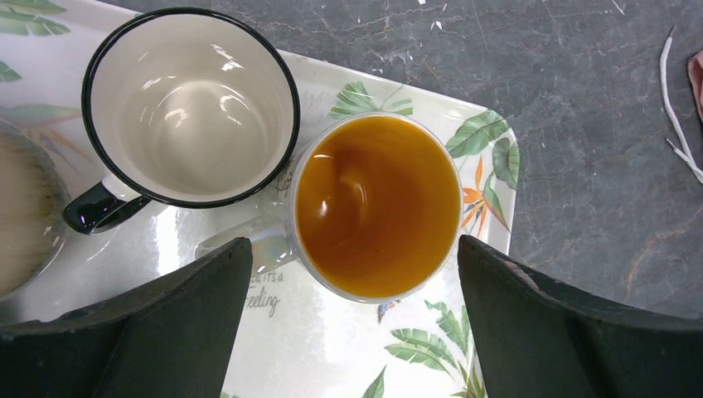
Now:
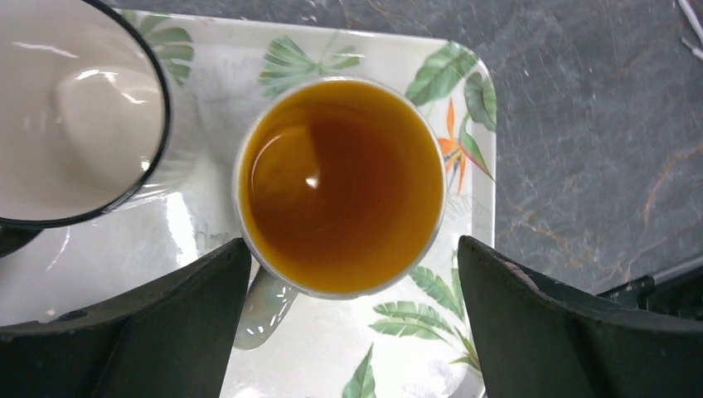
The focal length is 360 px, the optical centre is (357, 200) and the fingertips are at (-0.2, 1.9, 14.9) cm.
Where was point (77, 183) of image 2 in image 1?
[171, 177]
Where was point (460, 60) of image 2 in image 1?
[494, 126]
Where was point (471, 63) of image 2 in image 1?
[502, 129]
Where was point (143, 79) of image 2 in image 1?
[244, 98]
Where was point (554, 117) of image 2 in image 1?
[561, 185]
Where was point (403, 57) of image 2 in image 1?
[448, 115]
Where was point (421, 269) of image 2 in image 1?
[437, 303]
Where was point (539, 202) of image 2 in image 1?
[541, 258]
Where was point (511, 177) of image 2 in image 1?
[521, 232]
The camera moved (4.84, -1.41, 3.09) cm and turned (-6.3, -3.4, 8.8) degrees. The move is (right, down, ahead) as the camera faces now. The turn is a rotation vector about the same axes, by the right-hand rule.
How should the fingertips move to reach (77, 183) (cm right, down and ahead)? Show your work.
In image 1: (171, 177)
Lens distortion: small
Corrected for the turn = (171, 177) rotated by (6.3, 3.4, -8.8) degrees = (191, 165)
Shift in x = 191 - 77 = 114 px
Pixels from centre = 191 - 357 = -166 px
Depth = (focal length × move right - pixels from centre × move ahead) / shift = (360 × 4.84 - (-166) × 3.09) / 114 = (1742.4 - (-512.94)) / 114 = 2255.34 / 114 = 19.8 cm
Right of the camera ≈ -15.6 cm
Down from the camera ≈ -0.9 cm
From the fingertips = (right, down, depth) - fingertips = (-15.6, -0.9, 19.8) - (-0.2, 1.9, 14.9) = (-15.4, -2.8, 4.9) cm
Would closing now pinch that exact spot? no
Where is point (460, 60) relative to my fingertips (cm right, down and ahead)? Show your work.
In image 1: (494, 126)
Lens distortion: small
Corrected for the turn = (494, 126) rotated by (6.3, 3.4, -8.8) degrees = (507, 58)
Shift in x = 507 - 460 = 47 px
Pixels from centre = 507 - 357 = 150 px
Depth = (focal length × move right - pixels from centre × move ahead) / shift = (360 × 4.84 - 150 × 3.09) / 47 = (1742.4 - 463.5) / 47 = 1278.9 / 47 = 27.2 cm
Right of the camera = (x - centre x) × depth / focal length = (460 - 357) × 27.2 / 360 = 7.8 cm
Down from the camera = (y - centre y) × depth / focal length = (60 - 200) × 27.2 / 360 = -10.6 cm
From the fingertips = (right, down, depth) - fingertips = (7.8, -10.6, 27.2) - (-0.2, 1.9, 14.9) = (8.0, -12.5, 12.3) cm
Would closing now pinch that exact spot? no
